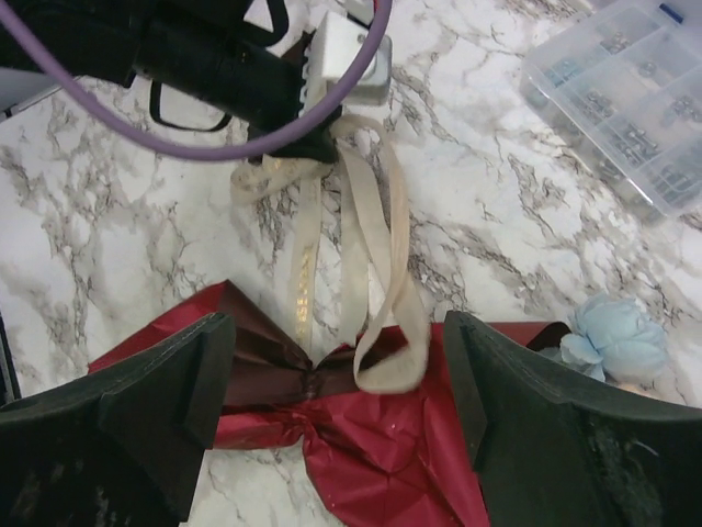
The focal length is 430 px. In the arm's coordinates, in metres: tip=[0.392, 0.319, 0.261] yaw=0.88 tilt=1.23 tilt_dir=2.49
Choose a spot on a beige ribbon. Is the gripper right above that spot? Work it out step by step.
Beige ribbon: at (366, 238)
Spot straight below the gripper: (378, 379)
Offset right in the image ~ -0.011 m
Offset up in the image ~ 0.137 m
Image right, in the arm's axes = (cos(yaw), sin(yaw)) = (cos(0.88), sin(0.88)) = (0.637, 0.771)
Image up, in the arm's axes = (-sin(yaw), cos(yaw)) = (-0.771, 0.637)
Move = offset right * image right + offset up * image up = -0.011 * (0.637, 0.771) + 0.137 * (-0.771, 0.637) = (-0.113, 0.079) m
Goal = tip + move = (0.392, 0.319) + (-0.113, 0.079) = (0.279, 0.398) m
Length of the move = sqrt((-0.113)**2 + 0.079**2) = 0.138 m
Lined up (within 0.02 m)? 0.138 >= 0.02, so no
